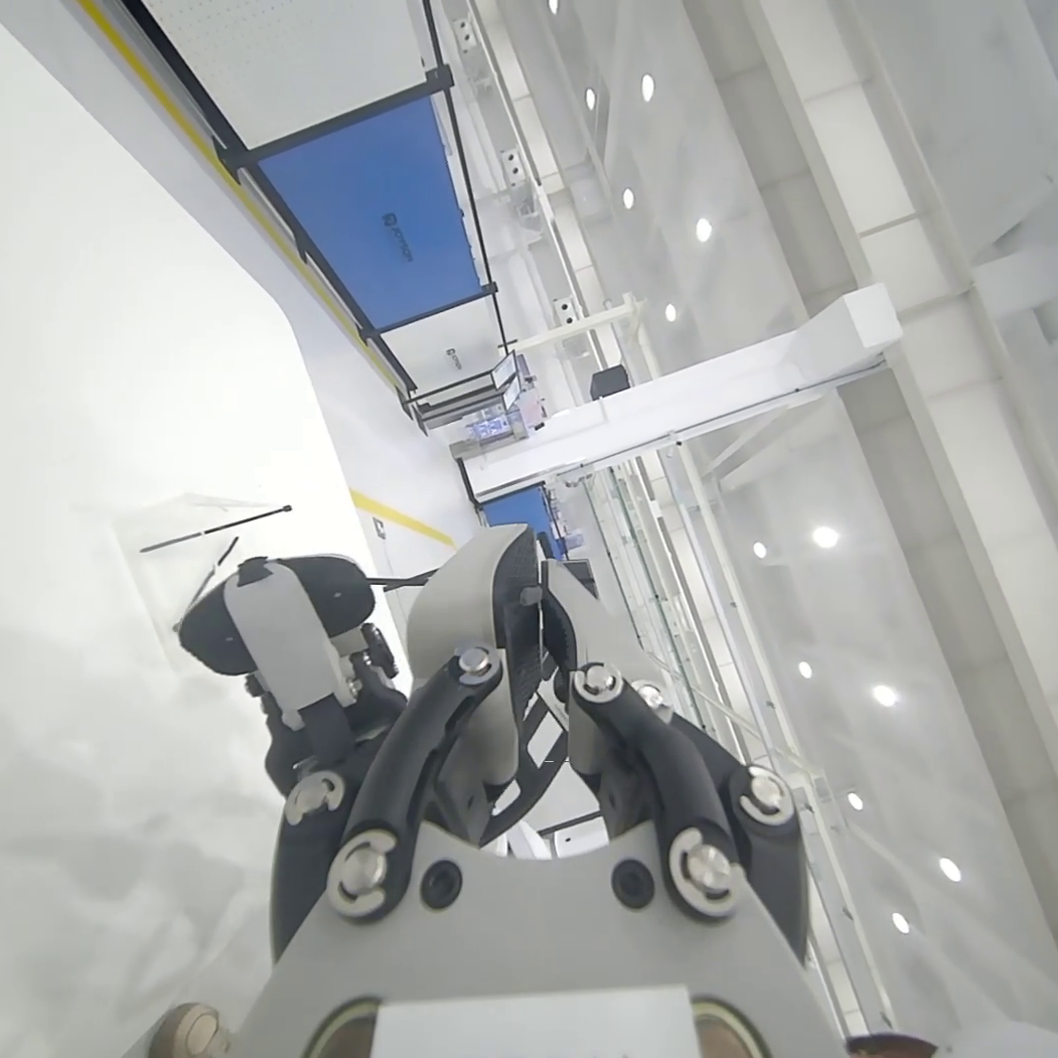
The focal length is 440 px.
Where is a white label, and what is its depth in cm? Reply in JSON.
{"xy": [613, 1024], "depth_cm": 4.6}
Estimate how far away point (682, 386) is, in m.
3.09
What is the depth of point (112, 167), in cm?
33.8
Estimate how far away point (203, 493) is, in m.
0.32
